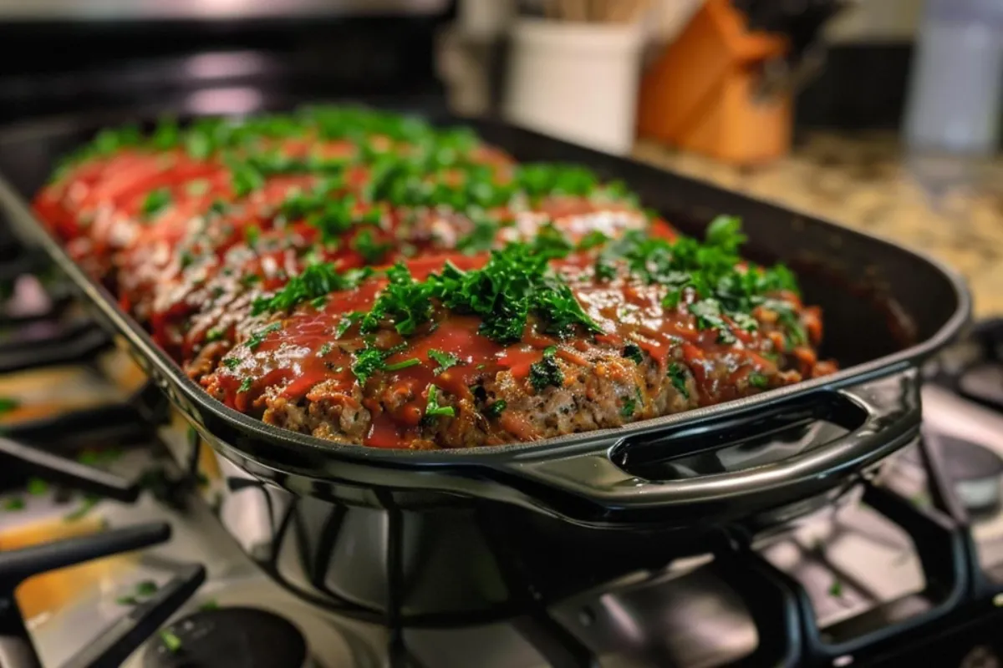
Taking depth into account, the meatloaf at (420, 281) and the pan handle at (735, 487) are 13.6 centimetres apart.
Between the pan handle at (735, 487) and the meatloaf at (420, 281), the nearer to the camera turns out to be the pan handle.
